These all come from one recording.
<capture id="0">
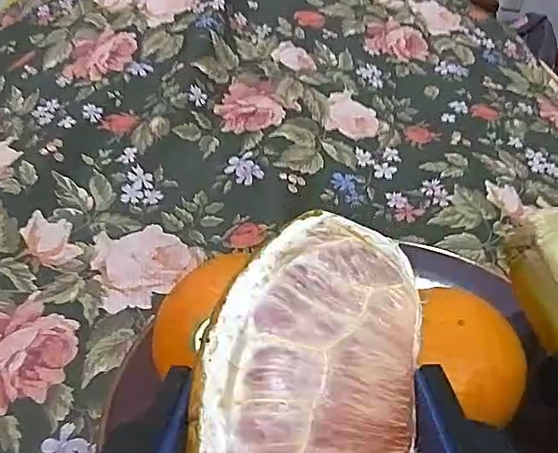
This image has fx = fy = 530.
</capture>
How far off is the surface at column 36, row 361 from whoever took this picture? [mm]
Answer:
195
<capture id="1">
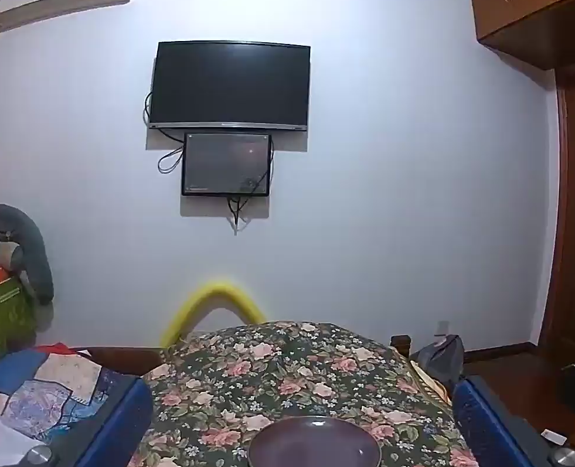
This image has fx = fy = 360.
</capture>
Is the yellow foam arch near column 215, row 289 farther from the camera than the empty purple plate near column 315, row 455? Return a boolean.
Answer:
True
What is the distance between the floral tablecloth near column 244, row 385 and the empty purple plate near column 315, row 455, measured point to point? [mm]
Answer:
255
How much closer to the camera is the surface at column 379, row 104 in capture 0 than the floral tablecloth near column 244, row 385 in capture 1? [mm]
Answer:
319
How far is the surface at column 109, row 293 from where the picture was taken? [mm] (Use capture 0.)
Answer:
227
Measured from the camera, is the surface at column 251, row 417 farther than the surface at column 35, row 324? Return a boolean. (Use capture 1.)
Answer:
False
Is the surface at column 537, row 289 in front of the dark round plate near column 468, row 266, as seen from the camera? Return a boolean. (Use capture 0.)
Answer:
True
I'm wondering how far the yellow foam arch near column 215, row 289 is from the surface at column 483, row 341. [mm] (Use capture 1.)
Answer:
1696
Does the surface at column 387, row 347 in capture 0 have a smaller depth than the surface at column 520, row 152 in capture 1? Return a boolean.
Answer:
True
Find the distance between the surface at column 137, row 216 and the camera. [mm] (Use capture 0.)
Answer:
269
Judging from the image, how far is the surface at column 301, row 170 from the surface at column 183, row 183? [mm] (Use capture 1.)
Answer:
556
